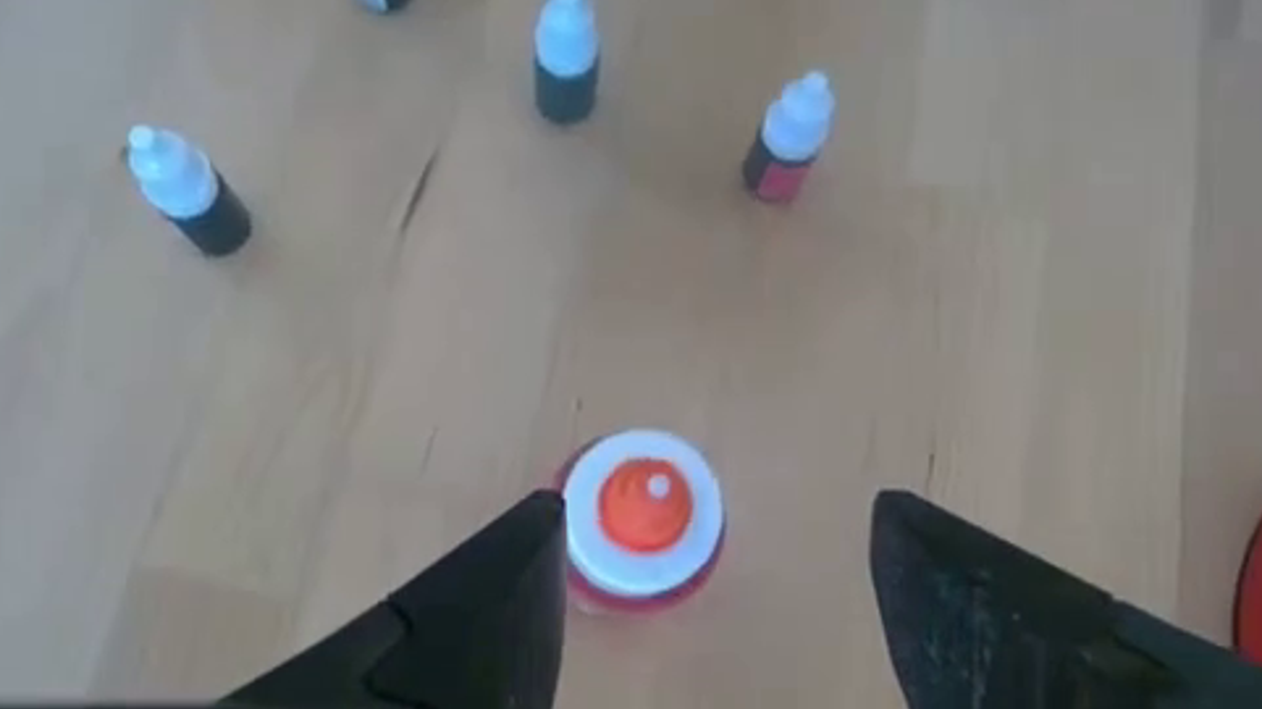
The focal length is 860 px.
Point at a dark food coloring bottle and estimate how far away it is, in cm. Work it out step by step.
Pixel: (184, 185)
Opposite edges: (163, 212), (211, 163)
Size in the image = sqrt((211 - 163)^2 + (212 - 163)^2) = 69 px
Actual size ≈ 1.7 cm
Distance = focal length * actual size / size in the image = 860 * 1.7 / 69 = 21.2 cm
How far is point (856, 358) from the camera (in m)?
0.254
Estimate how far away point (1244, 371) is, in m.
0.261
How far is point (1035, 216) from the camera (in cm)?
27.0
